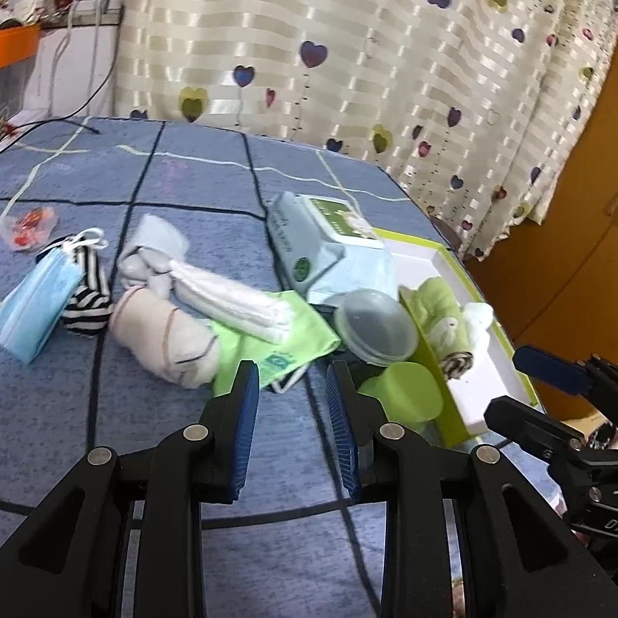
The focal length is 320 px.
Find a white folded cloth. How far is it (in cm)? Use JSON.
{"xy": [239, 298], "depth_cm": 22.5}
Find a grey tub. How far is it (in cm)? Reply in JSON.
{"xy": [375, 325], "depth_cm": 24.3}
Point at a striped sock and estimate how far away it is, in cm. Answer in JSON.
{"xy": [84, 298], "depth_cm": 21.2}
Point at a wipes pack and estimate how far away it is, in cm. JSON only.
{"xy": [328, 247], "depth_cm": 28.7}
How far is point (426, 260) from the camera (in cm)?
46.7
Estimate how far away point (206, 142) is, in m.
0.512
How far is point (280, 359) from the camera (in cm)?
22.3
